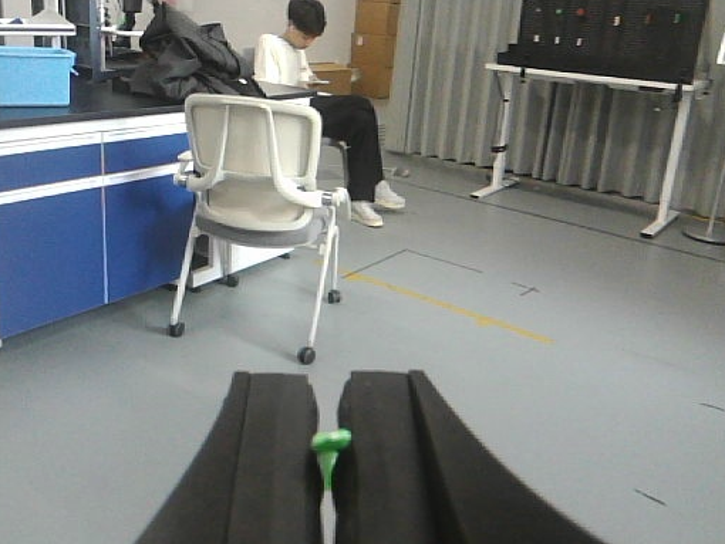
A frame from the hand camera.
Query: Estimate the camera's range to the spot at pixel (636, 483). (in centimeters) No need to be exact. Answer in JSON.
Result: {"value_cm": 186}
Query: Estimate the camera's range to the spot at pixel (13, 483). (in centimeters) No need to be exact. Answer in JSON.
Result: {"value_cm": 165}
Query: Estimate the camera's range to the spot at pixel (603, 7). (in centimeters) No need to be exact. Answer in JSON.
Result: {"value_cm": 379}
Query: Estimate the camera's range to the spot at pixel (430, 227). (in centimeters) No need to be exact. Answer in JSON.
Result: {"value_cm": 377}
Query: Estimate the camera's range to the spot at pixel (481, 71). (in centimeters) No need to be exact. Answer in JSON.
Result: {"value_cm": 499}
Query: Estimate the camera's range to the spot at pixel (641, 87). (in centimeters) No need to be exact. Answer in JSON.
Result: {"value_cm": 381}
